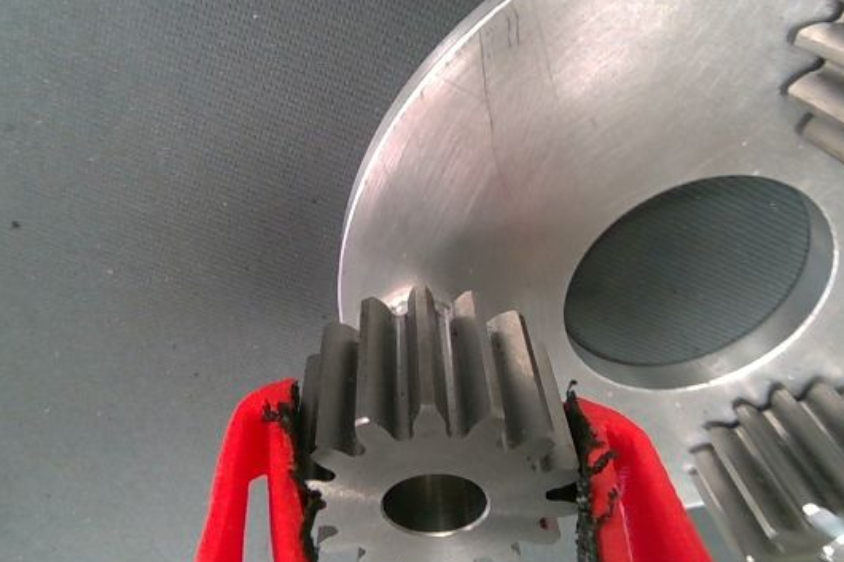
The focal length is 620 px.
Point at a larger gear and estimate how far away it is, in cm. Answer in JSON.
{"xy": [438, 437], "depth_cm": 7.9}
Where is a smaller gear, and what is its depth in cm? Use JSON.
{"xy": [777, 473], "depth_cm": 12.4}
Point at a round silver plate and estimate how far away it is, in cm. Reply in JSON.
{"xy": [621, 75], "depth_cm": 9.9}
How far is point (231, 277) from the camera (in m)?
0.126
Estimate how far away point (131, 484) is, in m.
0.160
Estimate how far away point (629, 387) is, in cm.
13.5
